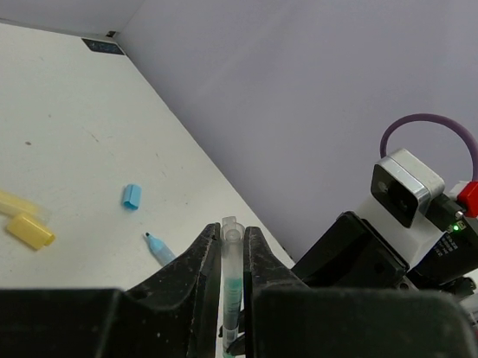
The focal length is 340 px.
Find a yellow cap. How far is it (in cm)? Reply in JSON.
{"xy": [30, 231], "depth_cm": 35.6}
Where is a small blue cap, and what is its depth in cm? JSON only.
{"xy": [132, 196], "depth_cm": 50.4}
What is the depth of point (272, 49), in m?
0.736
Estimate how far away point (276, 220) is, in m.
0.849
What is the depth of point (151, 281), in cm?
8.5
